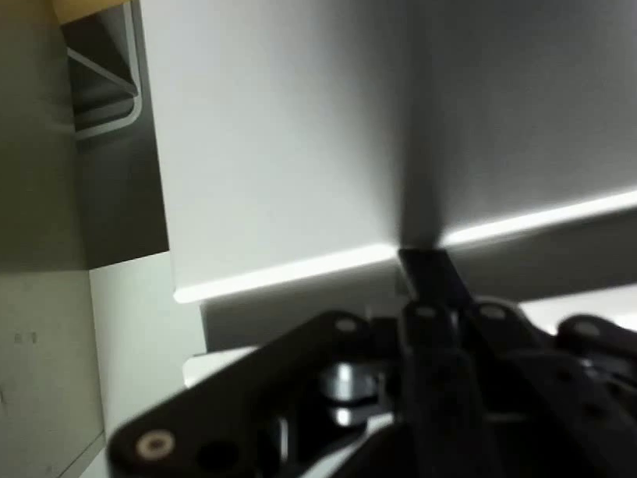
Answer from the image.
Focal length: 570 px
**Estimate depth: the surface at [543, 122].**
17.2cm

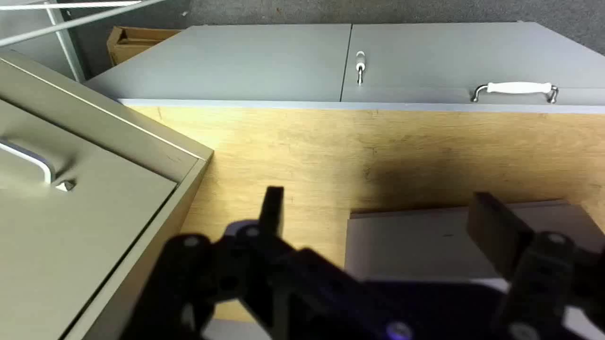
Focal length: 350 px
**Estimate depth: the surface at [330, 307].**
8.1cm

